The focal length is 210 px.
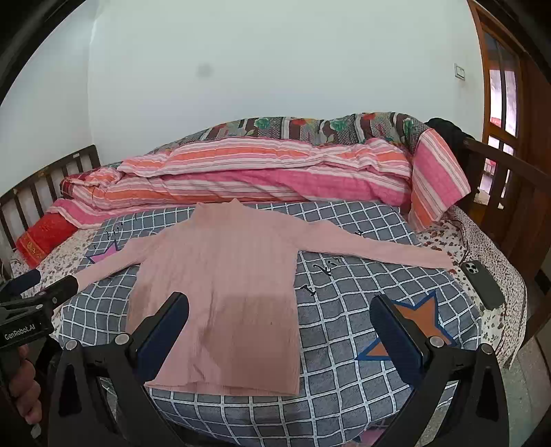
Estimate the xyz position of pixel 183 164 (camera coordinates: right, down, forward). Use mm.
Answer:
(-319, -233, 627)

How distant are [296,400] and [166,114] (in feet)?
3.836

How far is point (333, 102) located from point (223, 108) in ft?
1.499

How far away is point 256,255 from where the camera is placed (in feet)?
1.472

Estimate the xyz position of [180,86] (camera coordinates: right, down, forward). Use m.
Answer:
(-0.464, -0.694, 0.738)

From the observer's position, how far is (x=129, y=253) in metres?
0.456

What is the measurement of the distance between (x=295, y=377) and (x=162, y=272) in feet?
1.115

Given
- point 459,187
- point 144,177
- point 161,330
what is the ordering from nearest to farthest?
point 161,330, point 459,187, point 144,177

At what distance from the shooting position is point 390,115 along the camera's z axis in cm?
56.7

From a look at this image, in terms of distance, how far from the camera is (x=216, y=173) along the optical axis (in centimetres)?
63.0

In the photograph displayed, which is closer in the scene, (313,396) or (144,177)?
(313,396)

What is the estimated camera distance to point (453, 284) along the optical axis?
1.058ft

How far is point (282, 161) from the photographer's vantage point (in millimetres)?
611

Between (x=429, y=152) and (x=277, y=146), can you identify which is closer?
(x=429, y=152)

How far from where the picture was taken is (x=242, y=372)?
25.3 centimetres

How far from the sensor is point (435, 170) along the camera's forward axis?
44.8 centimetres

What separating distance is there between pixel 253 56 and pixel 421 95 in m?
0.757

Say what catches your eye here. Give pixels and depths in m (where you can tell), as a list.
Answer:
- grey checked blanket [344, 330]: 0.291 m
- pink ribbed long-sleeved sweater [220, 285]: 0.370 m
- dark phone [482, 282]
